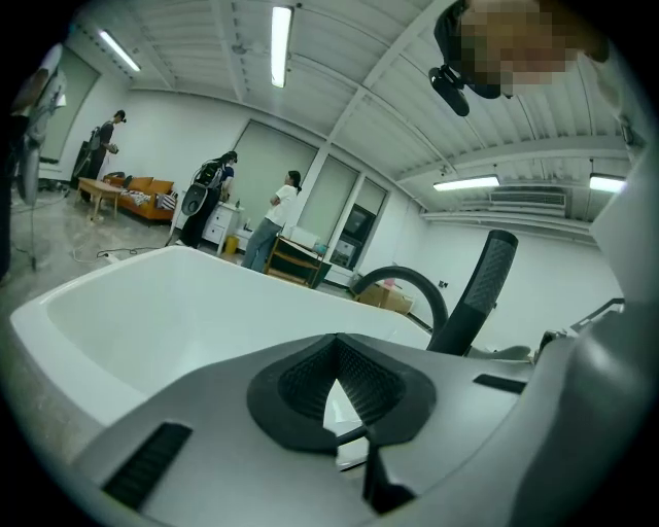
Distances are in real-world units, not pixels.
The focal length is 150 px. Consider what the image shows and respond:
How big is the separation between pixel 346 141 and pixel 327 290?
2.88m

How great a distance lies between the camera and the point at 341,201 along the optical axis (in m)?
3.15

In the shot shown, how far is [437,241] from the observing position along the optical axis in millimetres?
3336

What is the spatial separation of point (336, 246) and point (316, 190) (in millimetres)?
1231

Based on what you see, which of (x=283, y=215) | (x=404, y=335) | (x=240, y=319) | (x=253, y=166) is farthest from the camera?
(x=253, y=166)

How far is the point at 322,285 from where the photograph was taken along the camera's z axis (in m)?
3.02

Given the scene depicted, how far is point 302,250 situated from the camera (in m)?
2.26

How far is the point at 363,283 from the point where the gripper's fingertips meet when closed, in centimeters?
21.4

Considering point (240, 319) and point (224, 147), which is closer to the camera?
point (240, 319)

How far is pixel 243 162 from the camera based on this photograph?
236.2 cm

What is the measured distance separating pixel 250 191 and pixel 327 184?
59.20 inches

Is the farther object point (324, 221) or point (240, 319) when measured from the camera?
point (324, 221)

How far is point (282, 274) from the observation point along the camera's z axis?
2.09 metres

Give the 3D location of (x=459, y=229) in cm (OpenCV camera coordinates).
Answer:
(285.5, -67.6, 286.1)

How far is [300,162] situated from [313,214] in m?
1.07

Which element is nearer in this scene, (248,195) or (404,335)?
(404,335)

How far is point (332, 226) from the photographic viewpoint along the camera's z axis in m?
3.21

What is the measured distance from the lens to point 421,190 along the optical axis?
3.12 m

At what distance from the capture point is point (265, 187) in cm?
262.2

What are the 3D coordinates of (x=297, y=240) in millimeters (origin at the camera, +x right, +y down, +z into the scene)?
(-433, -239, 1914)

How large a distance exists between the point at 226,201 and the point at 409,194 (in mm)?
3626

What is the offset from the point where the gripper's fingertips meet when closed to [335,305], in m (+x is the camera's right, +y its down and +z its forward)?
(0.011, 0.190, 0.691)

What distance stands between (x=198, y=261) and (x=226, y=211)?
6.223 ft

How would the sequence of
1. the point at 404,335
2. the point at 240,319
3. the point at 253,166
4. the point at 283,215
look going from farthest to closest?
the point at 253,166, the point at 283,215, the point at 404,335, the point at 240,319

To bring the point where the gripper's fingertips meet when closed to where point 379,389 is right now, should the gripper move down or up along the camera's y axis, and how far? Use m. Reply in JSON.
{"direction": "down", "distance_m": 0.046}

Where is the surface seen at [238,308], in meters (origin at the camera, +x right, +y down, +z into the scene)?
(-0.424, 0.224, 0.629)

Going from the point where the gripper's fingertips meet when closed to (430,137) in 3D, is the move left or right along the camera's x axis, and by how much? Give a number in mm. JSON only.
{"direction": "right", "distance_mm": 1399}
